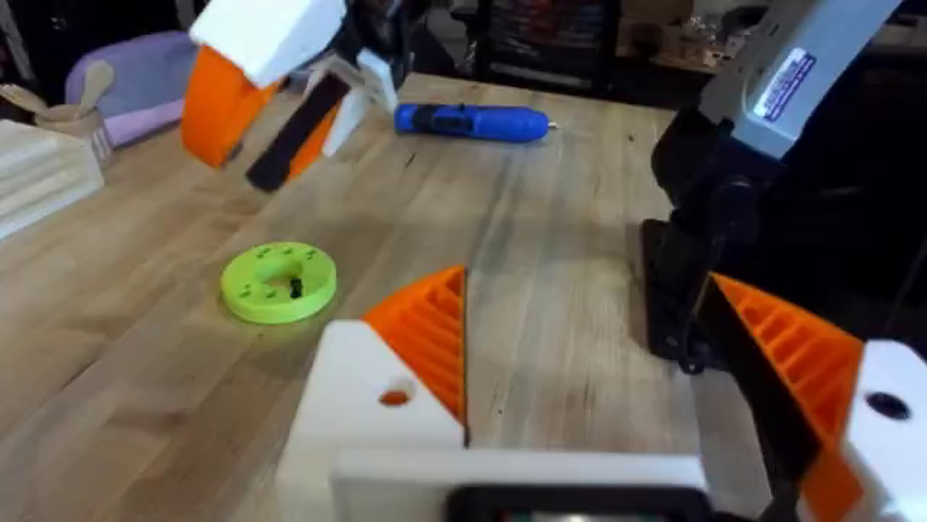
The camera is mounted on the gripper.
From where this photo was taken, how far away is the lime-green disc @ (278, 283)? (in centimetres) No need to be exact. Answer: 43 centimetres
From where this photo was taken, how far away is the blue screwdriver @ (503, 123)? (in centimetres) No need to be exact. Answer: 70 centimetres
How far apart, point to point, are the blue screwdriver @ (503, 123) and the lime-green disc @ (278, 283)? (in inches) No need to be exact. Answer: 15 inches
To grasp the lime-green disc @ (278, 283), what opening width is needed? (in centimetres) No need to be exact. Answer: 9 centimetres
